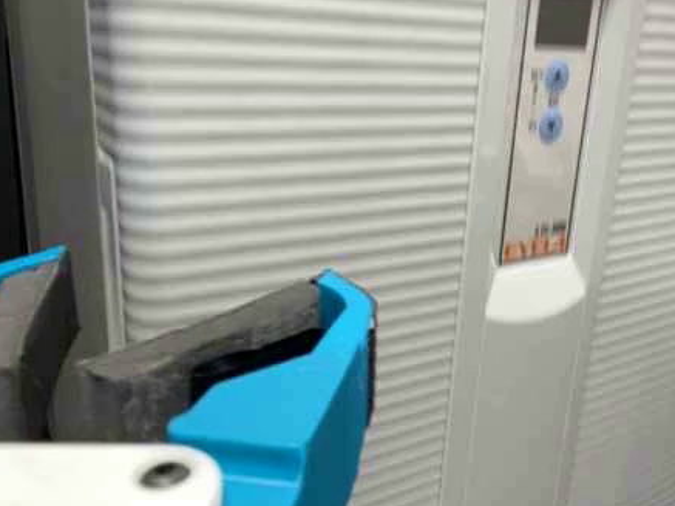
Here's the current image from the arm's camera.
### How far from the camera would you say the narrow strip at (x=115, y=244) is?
The depth is 22.0 cm.

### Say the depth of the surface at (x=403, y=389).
I'd estimate 27.0 cm.

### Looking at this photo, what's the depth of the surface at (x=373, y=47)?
Somewhere near 22.0 cm.

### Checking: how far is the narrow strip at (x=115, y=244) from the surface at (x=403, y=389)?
It's about 12.0 cm.

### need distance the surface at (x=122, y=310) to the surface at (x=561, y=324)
Somewhere around 18.2 cm.

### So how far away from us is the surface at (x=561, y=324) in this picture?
Roughly 29.9 cm from the viewpoint.

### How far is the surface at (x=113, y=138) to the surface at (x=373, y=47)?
My estimate is 8.4 cm.

